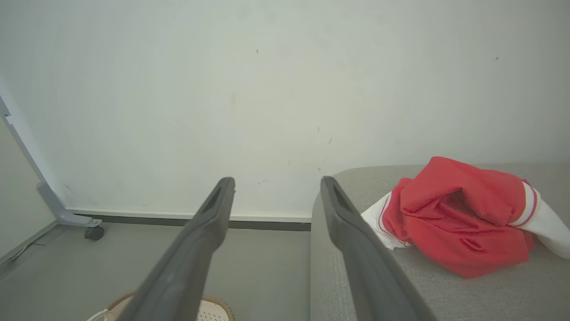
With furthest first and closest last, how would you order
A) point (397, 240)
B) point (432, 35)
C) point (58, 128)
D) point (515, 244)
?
point (58, 128) → point (432, 35) → point (397, 240) → point (515, 244)

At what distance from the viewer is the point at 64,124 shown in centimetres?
71.1

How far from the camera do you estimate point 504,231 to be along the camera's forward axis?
0.686 feet

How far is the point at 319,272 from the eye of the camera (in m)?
0.347

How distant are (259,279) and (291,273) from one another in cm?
10.0

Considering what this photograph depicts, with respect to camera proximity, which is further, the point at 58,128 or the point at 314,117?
the point at 58,128

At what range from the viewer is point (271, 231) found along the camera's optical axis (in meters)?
0.806

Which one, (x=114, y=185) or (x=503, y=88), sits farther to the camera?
(x=114, y=185)

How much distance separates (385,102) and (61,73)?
3.160 ft

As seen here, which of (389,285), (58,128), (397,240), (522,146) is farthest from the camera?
(58,128)

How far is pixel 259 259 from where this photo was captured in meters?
0.708

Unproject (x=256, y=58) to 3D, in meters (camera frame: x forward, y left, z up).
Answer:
(0.539, 0.074, 0.299)

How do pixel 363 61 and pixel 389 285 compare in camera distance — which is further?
pixel 363 61

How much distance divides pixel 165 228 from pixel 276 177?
0.530 m

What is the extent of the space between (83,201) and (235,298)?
0.818m

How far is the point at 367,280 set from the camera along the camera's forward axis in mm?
63

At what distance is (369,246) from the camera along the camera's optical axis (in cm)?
6.9

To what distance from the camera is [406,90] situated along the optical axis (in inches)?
20.60

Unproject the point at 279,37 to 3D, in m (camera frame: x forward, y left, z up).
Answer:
(0.509, 0.014, 0.333)

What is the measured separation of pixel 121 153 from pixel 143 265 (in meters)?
0.397

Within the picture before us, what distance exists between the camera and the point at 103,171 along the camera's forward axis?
0.793 m

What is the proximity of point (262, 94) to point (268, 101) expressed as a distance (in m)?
0.026

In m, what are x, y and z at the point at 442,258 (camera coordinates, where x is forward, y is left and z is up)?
(0.221, -0.166, -0.086)
